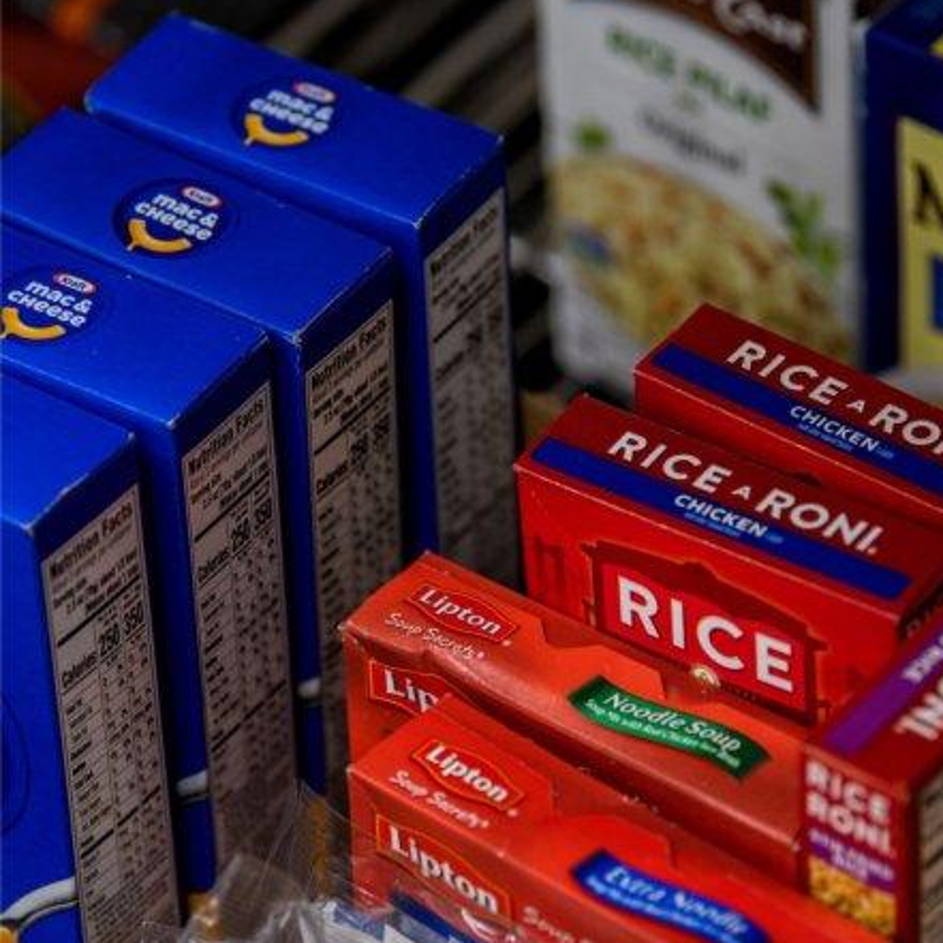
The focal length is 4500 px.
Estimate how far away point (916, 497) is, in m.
1.223
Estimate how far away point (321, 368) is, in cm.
127.9
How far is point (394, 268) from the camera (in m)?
1.300
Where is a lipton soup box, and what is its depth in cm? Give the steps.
Position in the image: (580, 706)
Endpoints: (358, 612), (798, 800)
Size in the image = sqrt((798 - 358)**2 + (800 - 612)**2) = 478 px
Real size ~ 13.0 cm
Distance from the camera = focal length * real size / size in the image = 4500 * 13.0 / 478 = 122.4 cm
